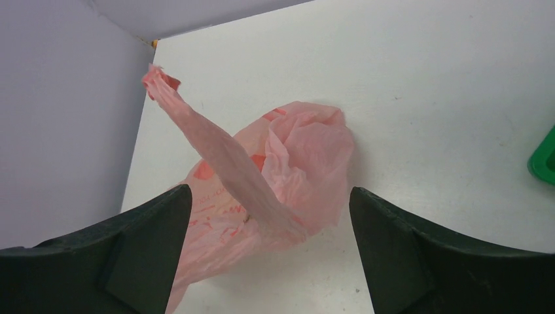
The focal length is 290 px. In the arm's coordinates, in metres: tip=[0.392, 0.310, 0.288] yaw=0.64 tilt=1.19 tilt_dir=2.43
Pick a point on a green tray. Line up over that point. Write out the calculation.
Green tray: pixel (542, 159)
Spot straight below the gripper: (370, 217)
Offset right in the image: about 0.175 m
Offset up in the image: about 0.046 m
Image right, in the arm's axes = (cos(yaw), sin(yaw)) = (cos(0.64), sin(0.64)) = (0.802, 0.597)
Image up, in the arm's axes = (-sin(yaw), cos(yaw)) = (-0.597, 0.802)
Move = offset right * image right + offset up * image up = 0.175 * (0.802, 0.597) + 0.046 * (-0.597, 0.802) = (0.113, 0.141) m
New position = tip + move = (0.392, 0.310) + (0.113, 0.141) = (0.505, 0.451) m
Length of the move = sqrt(0.113^2 + 0.141^2) = 0.181 m
Lined up already (within 0.02 m)? 0.181 >= 0.02, so no
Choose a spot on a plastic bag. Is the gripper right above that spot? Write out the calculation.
Plastic bag: pixel (251, 184)
Spot straight below the gripper: (370, 217)
Offset right in the image: about -0.028 m
Offset up in the image: about 0.010 m
Image right, in the arm's axes = (cos(yaw), sin(yaw)) = (cos(0.64), sin(0.64)) = (0.802, 0.597)
Image up, in the arm's axes = (-sin(yaw), cos(yaw)) = (-0.597, 0.802)
Move = offset right * image right + offset up * image up = -0.028 * (0.802, 0.597) + 0.010 * (-0.597, 0.802) = (-0.028, -0.009) m
New position = tip + move = (0.392, 0.310) + (-0.028, -0.009) = (0.364, 0.301) m
Length of the move = sqrt((-0.028)^2 + (-0.009)^2) = 0.029 m
Lined up (within 0.02 m)? 0.029 >= 0.02, so no
